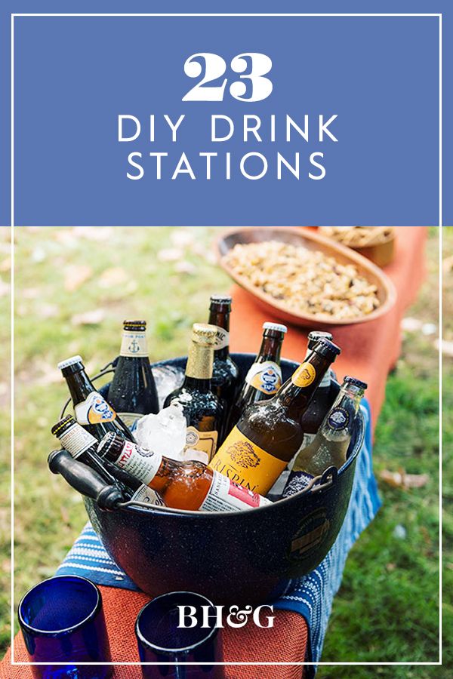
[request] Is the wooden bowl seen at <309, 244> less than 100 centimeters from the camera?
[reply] no
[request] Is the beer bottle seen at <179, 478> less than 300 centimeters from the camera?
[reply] yes
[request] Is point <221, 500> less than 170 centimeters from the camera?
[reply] yes
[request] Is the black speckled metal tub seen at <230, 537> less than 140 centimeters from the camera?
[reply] yes
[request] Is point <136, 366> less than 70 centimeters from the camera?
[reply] no
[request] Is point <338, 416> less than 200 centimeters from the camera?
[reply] yes
